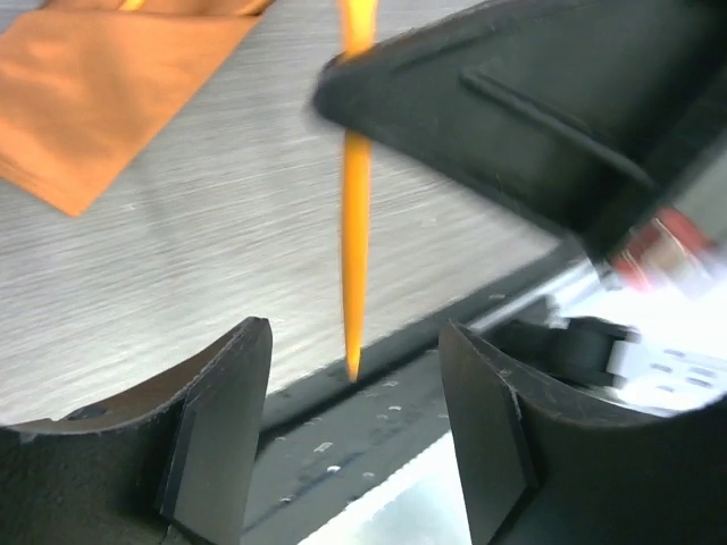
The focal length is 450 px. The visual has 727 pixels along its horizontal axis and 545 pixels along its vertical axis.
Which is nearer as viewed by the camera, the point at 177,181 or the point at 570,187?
the point at 570,187

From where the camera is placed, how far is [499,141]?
0.367 ft

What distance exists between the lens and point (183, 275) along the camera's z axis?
0.33 m

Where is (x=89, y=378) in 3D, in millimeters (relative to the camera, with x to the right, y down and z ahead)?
(-185, 70, 296)

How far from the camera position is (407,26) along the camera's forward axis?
0.44m

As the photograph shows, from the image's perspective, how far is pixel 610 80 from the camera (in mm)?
103

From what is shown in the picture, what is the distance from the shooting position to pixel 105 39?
26.7 cm

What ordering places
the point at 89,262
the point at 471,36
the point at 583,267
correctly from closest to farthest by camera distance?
the point at 471,36
the point at 89,262
the point at 583,267

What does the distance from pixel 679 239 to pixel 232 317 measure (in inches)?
12.16

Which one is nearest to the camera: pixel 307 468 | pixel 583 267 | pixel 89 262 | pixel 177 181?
pixel 89 262

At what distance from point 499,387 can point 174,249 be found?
0.944 feet

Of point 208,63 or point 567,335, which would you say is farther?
point 567,335

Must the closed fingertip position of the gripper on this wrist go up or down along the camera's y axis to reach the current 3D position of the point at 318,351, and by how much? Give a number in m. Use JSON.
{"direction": "down", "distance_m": 0.051}

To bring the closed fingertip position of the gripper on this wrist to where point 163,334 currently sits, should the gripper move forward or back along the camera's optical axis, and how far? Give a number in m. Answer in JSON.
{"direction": "forward", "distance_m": 0.173}

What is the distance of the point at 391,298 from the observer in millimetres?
453

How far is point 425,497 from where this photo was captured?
50.5 cm

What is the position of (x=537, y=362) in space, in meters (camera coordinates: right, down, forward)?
(0.193, 0.098, 0.496)

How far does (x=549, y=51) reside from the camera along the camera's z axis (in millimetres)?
101

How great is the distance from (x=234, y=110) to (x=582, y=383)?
411 mm

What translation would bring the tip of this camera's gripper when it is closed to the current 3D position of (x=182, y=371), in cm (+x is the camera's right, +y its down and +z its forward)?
(-3.7, 0.3, -5.2)

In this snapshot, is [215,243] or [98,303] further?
[215,243]

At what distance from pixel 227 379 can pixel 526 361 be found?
0.47 meters

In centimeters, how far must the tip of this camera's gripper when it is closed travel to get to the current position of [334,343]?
27.0

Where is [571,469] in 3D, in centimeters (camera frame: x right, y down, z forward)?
(2.9, 2.7, 6.1)

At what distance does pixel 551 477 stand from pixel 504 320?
51.8 cm

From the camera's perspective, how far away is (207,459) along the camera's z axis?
0.09 metres

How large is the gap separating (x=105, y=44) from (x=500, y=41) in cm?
26.6
